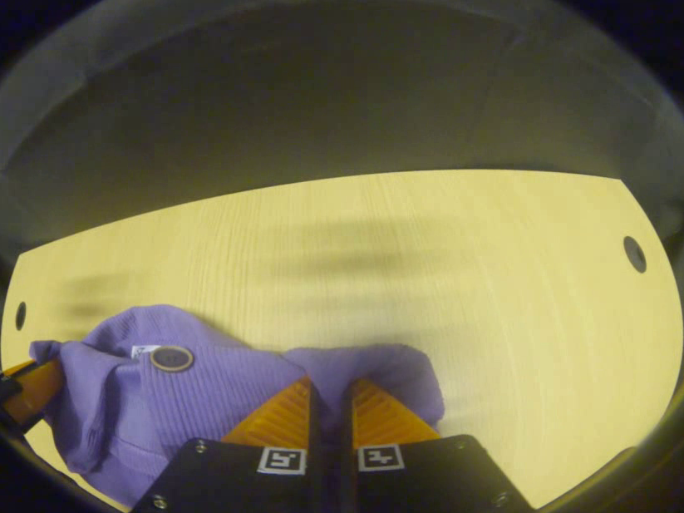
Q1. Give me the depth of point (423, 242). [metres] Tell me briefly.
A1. The estimated depth of point (423, 242) from the camera is 0.216m.

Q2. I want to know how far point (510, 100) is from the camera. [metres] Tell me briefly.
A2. From the lens, point (510, 100) is about 0.166m away.

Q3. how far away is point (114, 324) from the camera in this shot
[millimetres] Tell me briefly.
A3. The camera is separated from point (114, 324) by 154mm.

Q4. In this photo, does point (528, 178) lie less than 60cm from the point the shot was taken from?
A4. yep

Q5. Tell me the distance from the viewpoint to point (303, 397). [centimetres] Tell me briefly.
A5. Point (303, 397) lies at roughly 11.2cm from the camera.

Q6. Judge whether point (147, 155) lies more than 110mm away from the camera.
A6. yep

